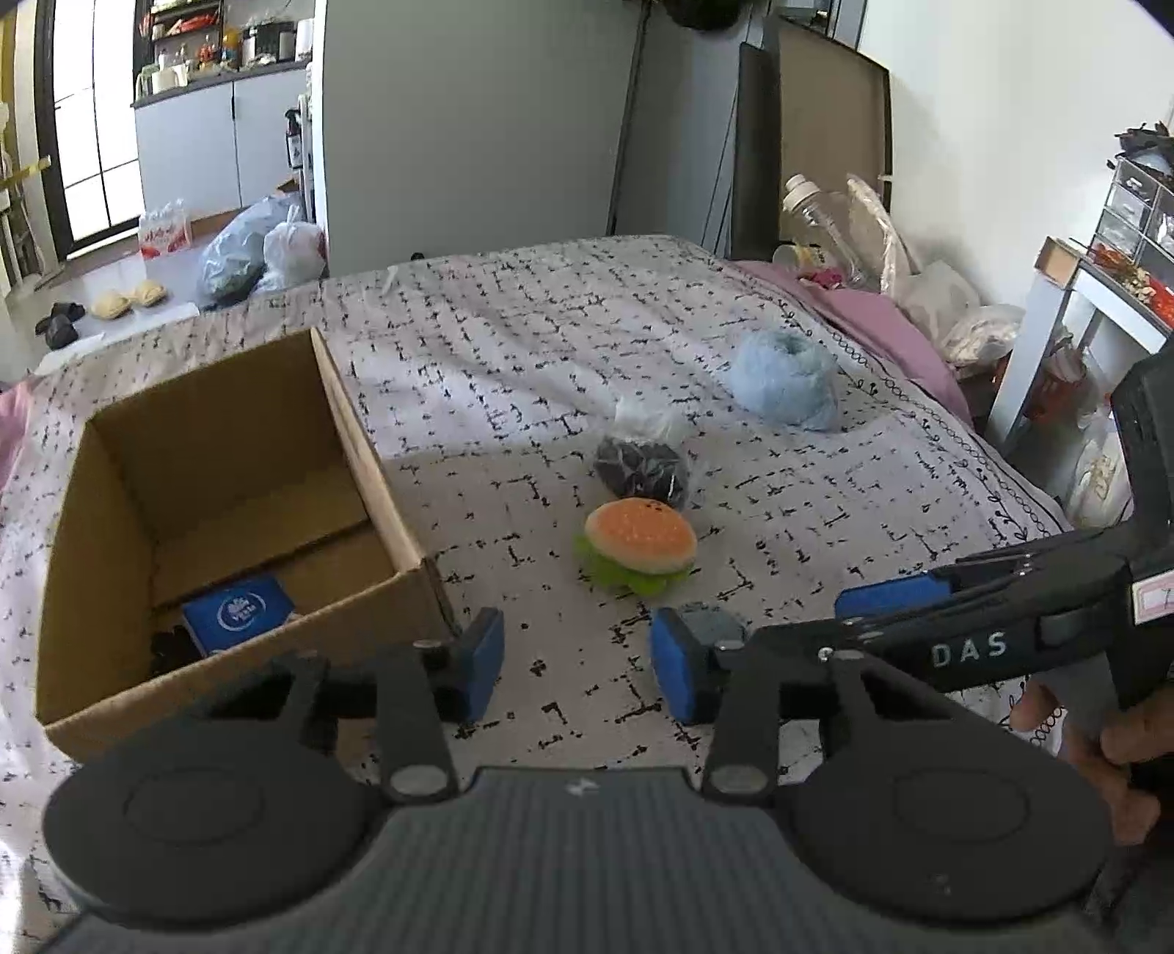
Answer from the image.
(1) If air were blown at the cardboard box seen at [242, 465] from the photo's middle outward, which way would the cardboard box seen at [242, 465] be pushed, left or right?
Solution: Left
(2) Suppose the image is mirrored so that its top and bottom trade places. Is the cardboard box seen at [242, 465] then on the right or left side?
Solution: Left
